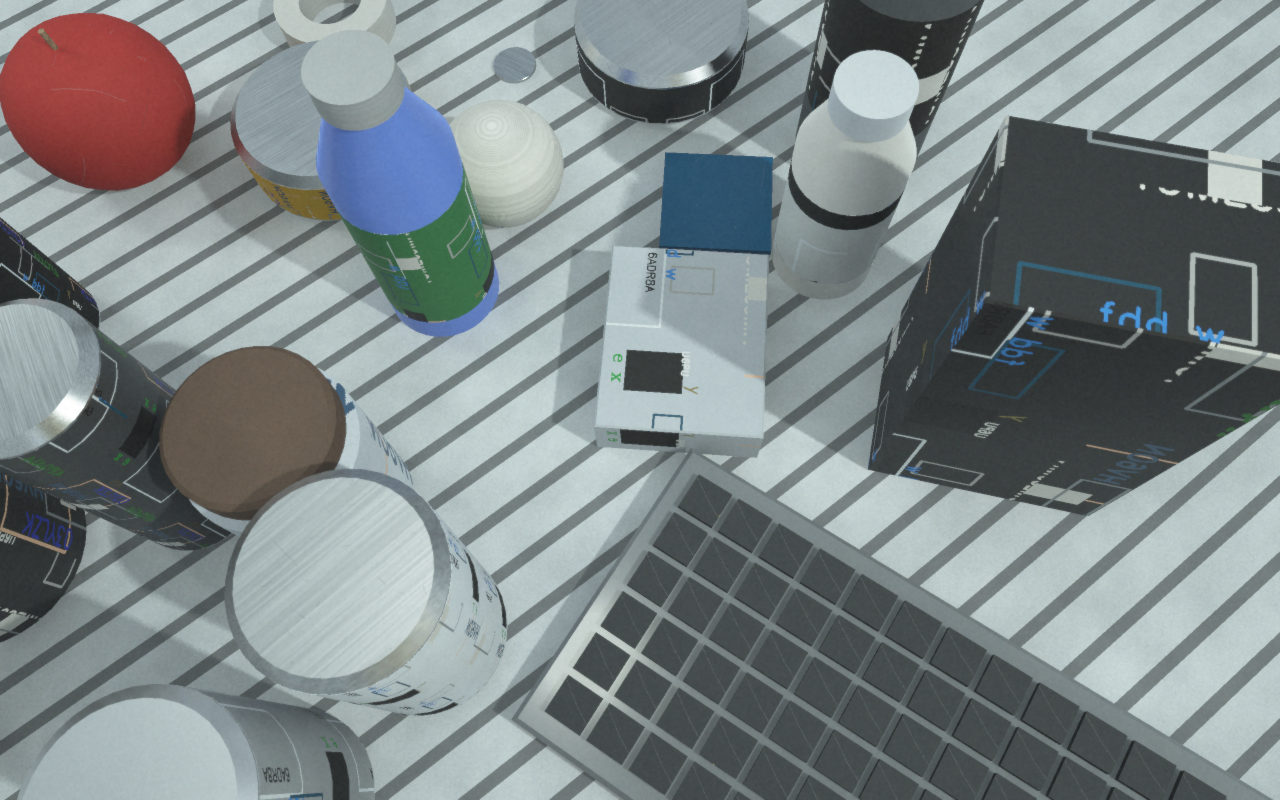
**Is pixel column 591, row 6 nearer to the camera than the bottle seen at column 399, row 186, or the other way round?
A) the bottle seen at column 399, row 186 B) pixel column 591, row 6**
A

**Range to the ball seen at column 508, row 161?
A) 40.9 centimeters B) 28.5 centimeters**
A

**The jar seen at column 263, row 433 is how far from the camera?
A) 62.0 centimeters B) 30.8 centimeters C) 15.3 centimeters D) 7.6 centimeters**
B

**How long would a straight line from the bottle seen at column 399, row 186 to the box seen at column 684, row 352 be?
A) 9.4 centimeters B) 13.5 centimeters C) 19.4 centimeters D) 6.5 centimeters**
B

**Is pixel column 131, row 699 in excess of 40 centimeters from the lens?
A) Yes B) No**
B

